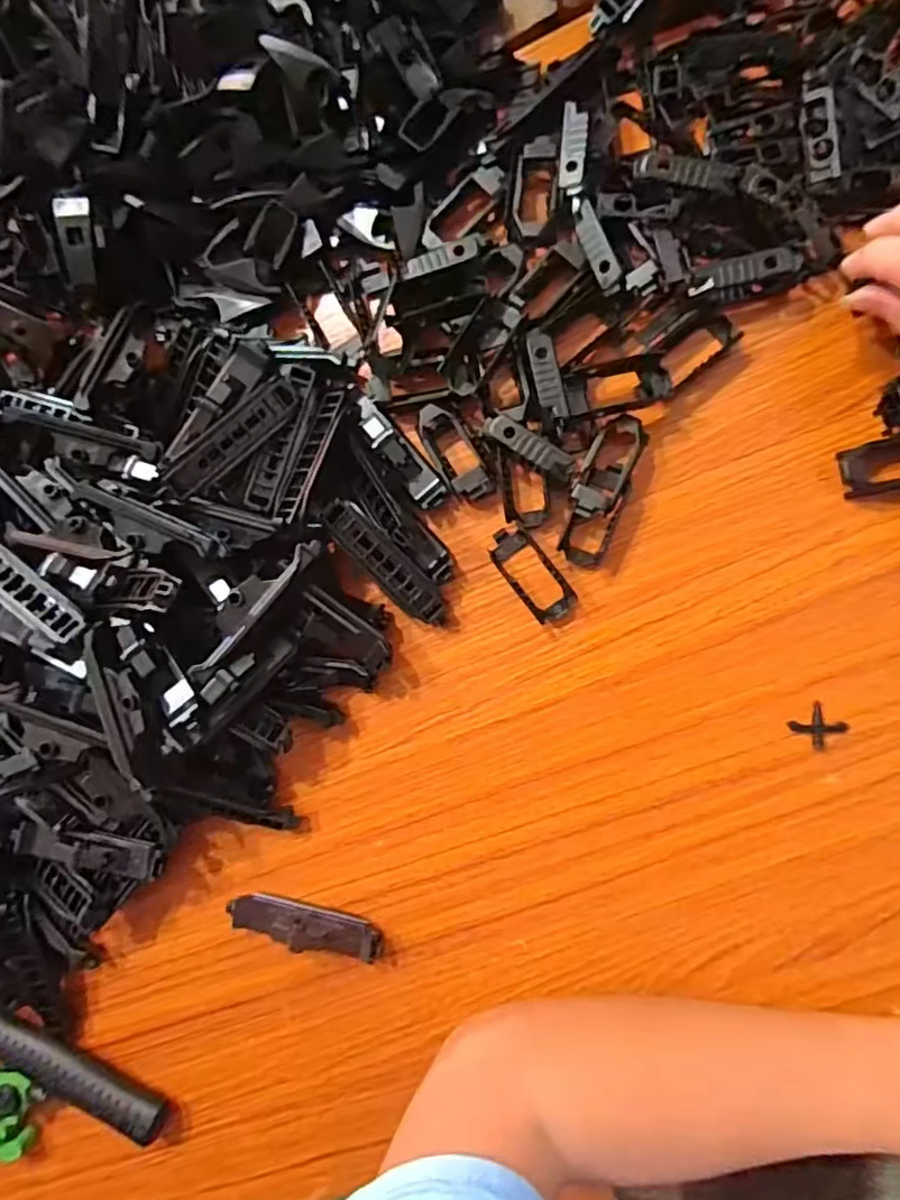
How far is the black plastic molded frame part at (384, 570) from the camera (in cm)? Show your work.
Opposite edges: (329, 505), (444, 624)
True span: about 8.1 cm
Span in pixels = sqrt((444 - 329)^2 + (624 - 505)^2) = 165 px
Focal length: about 660 px
Distance = focal length * true span / span in pixels = 660 * 8.1 / 165 = 32.4 cm
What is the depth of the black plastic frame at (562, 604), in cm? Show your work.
Opposite edges: (497, 531), (567, 619)
True span: about 5.4 cm
Span in pixels = sqrt((567 - 497)^2 + (619 - 531)^2) = 112 px
Distance = focal length * true span / span in pixels = 660 * 5.4 / 112 = 31.8 cm
